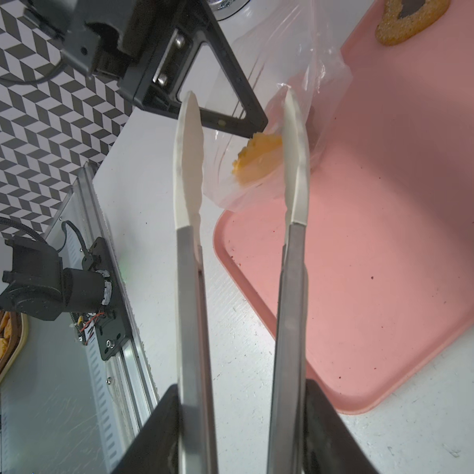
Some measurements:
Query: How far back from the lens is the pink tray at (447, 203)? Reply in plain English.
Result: The estimated depth of the pink tray from the camera is 190 mm.
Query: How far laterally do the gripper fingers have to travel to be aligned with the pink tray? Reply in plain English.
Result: The lateral offset of the pink tray from the gripper fingertips is 155 mm to the right.
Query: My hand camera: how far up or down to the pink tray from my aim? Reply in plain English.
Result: The up/down offset of the pink tray from the tool axis, in the gripper frame, is 29 mm up.
